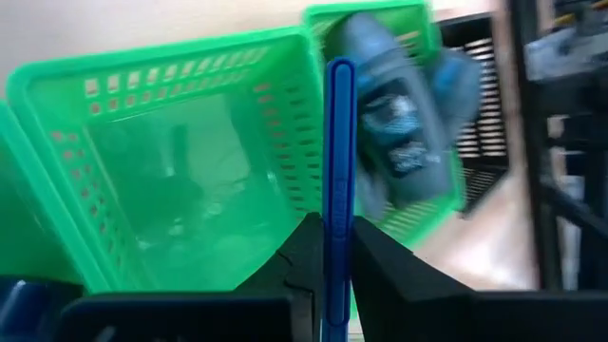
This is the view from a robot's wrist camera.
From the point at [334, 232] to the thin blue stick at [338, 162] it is 2 centimetres.
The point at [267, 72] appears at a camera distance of 17 centimetres.
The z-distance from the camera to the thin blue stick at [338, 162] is 8 centimetres.
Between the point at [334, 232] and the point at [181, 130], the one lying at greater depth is the point at [181, 130].
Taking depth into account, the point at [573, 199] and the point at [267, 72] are 52 centimetres apart.
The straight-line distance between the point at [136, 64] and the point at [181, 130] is 6 centimetres.
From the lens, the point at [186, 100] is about 17 centimetres away.
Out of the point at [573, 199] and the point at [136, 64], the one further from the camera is the point at [573, 199].
